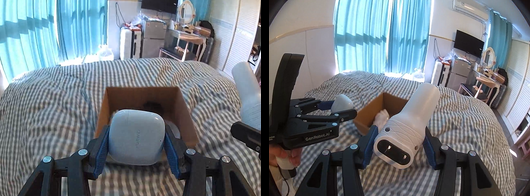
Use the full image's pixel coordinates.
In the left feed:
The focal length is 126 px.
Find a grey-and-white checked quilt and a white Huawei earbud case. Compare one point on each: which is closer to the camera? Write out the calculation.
Grey-and-white checked quilt: at (49, 103), depth ≈ 35.7 cm
White Huawei earbud case: at (136, 136), depth ≈ 9.6 cm
Compare the depths: 9.6 < 35.7
Closer: white Huawei earbud case
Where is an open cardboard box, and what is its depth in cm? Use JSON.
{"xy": [183, 108], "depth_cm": 32.4}
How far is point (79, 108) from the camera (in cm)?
39.1
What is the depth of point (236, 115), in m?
0.336
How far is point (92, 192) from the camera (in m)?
0.177
